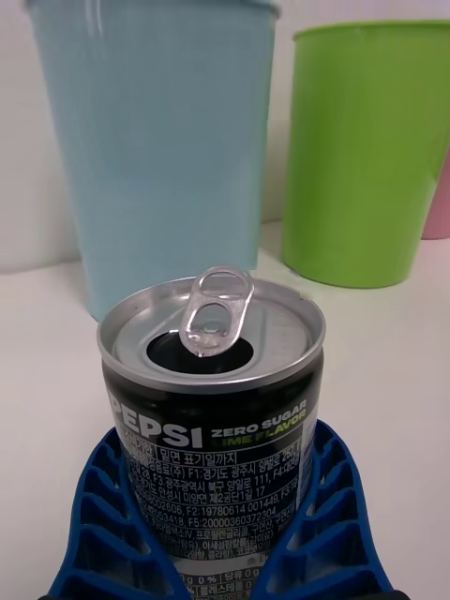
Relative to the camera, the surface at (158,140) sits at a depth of 8.3 inches.
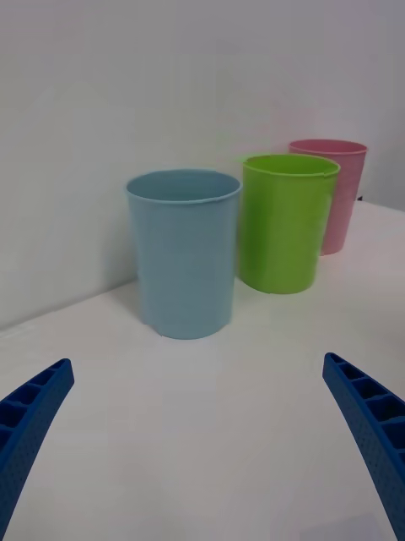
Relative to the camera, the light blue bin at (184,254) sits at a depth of 17.0 inches.
